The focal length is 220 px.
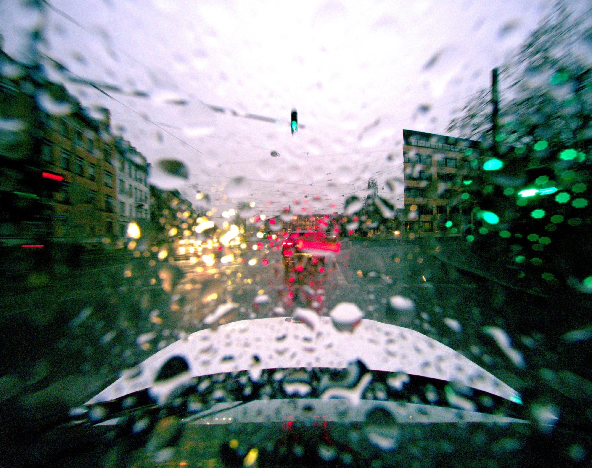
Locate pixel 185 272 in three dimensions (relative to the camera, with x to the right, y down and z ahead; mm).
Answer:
(-4546, 1539, 8774)

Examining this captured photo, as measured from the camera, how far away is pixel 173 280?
6.91 meters

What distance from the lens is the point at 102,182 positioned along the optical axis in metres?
29.9

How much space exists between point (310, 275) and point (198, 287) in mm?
4097

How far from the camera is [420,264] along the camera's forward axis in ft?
32.6

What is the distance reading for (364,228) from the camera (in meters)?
67.2

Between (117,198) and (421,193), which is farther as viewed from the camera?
(421,193)

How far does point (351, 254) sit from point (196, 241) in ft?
87.2

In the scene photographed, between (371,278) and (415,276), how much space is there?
158 centimetres

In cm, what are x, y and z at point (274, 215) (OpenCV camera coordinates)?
(-594, -396, 5217)

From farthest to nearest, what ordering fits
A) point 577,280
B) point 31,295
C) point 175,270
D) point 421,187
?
point 421,187
point 175,270
point 577,280
point 31,295

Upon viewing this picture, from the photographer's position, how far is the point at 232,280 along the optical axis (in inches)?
269

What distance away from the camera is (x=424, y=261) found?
11.0 m

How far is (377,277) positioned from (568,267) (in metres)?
5.60

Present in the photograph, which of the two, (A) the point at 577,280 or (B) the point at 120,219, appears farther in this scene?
(B) the point at 120,219

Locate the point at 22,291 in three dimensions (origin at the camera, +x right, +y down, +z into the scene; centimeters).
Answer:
(-713, 149, 569)

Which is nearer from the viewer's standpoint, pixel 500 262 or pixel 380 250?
pixel 500 262

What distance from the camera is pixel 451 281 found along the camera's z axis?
22.0ft

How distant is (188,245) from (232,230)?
12345mm

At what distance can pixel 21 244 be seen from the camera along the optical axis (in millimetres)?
18585

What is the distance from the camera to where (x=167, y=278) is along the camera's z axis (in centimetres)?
751

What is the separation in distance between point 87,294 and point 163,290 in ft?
5.60

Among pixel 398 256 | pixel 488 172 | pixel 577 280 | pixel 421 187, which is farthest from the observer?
pixel 421 187
